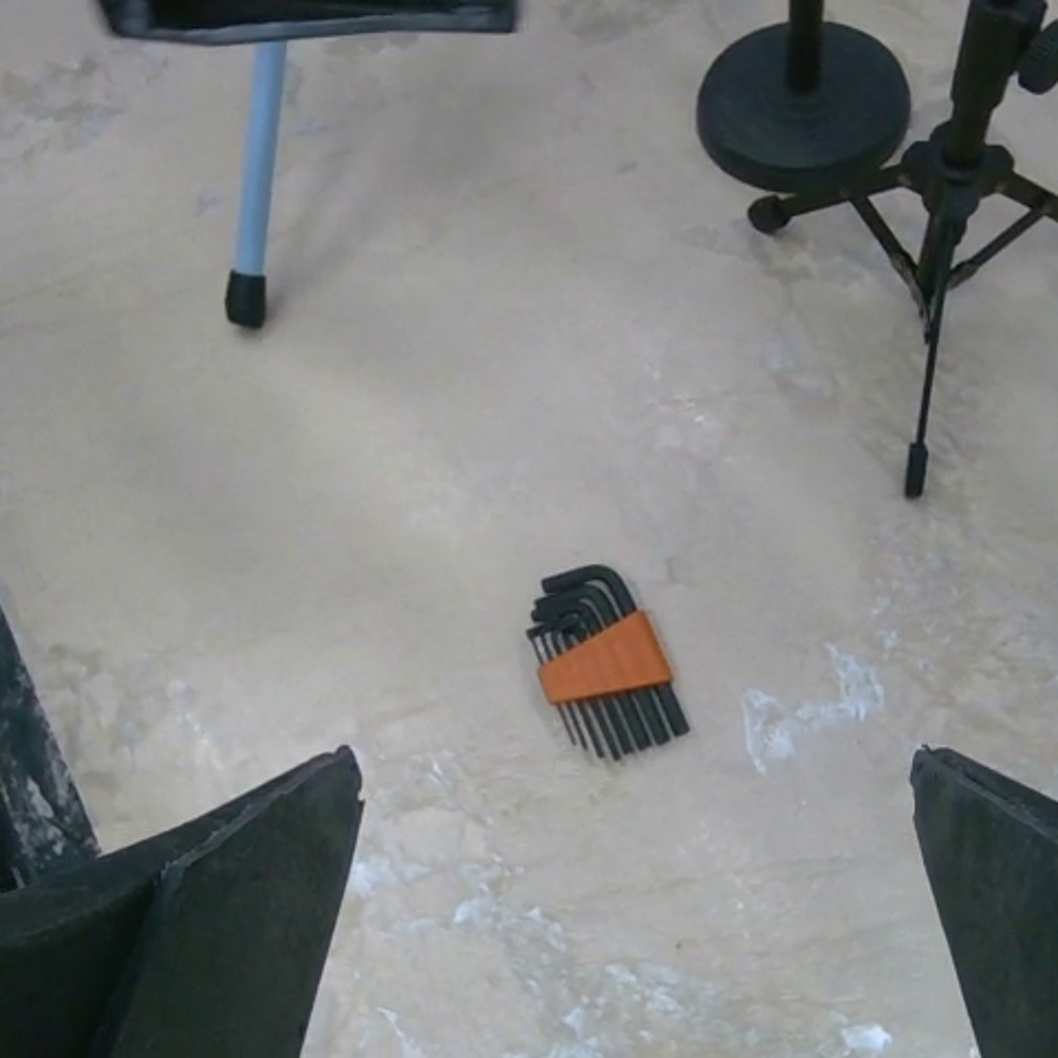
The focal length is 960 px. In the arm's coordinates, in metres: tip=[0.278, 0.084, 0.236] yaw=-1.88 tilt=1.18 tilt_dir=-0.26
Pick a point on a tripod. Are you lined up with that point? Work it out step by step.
Tripod: pixel (953, 166)
Where the gripper would land if lowered straight down: (708, 902)
Error right in the image ~ 0.105 m
Error up in the image ~ 0.249 m
Image right, in the arm's axes = (cos(yaw), sin(yaw)) = (cos(-1.88), sin(-1.88)) = (-0.304, -0.953)
Image up, in the arm's axes = (-sin(yaw), cos(yaw)) = (0.953, -0.304)
Move = error right * image right + error up * image up = 0.105 * (-0.304, -0.953) + 0.249 * (0.953, -0.304) = (0.205, -0.176) m
Target = tip + move = (0.278, 0.084) + (0.205, -0.176) = (0.483, -0.092) m
Distance to move = sqrt(0.205**2 + (-0.176)**2) = 0.270 m
Lined up (within 0.02 m)? 0.270 >= 0.02, so no
